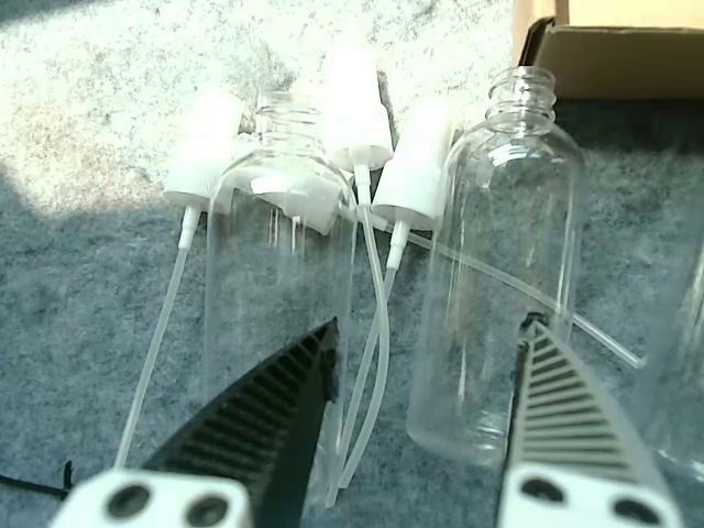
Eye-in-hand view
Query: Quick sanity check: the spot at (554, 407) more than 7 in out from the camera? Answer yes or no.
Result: No.
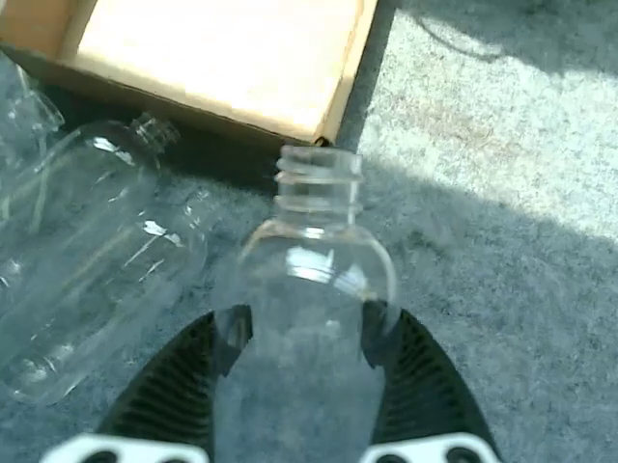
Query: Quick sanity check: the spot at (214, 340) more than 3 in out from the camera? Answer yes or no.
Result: Yes.
